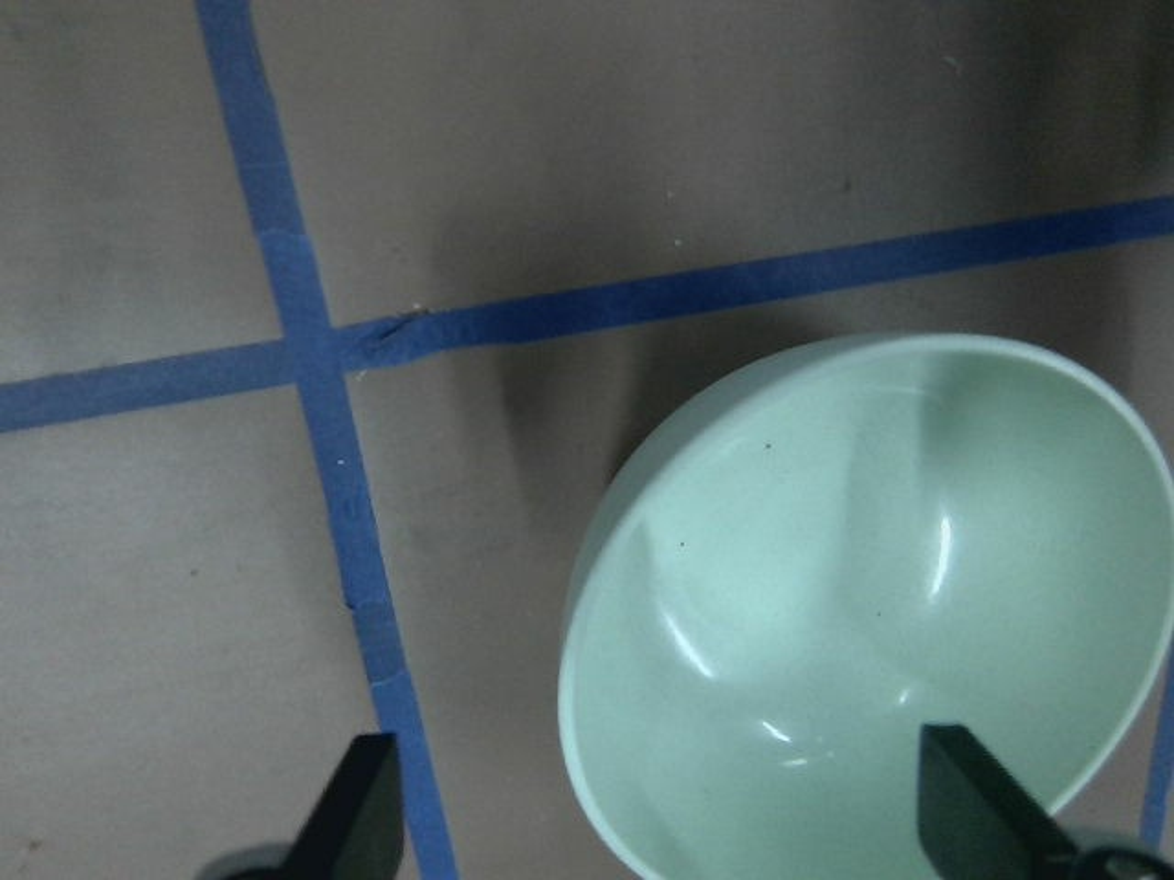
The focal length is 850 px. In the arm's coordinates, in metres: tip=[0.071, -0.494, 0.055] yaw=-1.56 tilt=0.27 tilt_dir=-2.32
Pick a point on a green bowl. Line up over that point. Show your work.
Green bowl: pixel (883, 536)
Where the gripper would land: (612, 650)
Gap right in the picture: about 0.076 m
Gap up in the picture: about 0.012 m
Picture right, in the arm's axes = (cos(yaw), sin(yaw)) = (cos(-1.56), sin(-1.56)) = (0.011, -1.000)
Picture up, in the arm's axes = (-sin(yaw), cos(yaw)) = (1.000, 0.011)
Move = gap right * picture right + gap up * picture up = 0.076 * (0.011, -1.000) + 0.012 * (1.000, 0.011) = (0.013, -0.076) m
New position = tip + move = (0.071, -0.494) + (0.013, -0.076) = (0.084, -0.570) m
Distance to move = sqrt(0.013^2 + (-0.076)^2) = 0.077 m
Lined up before moving (within 0.02 m)? 0.077 >= 0.02, so no
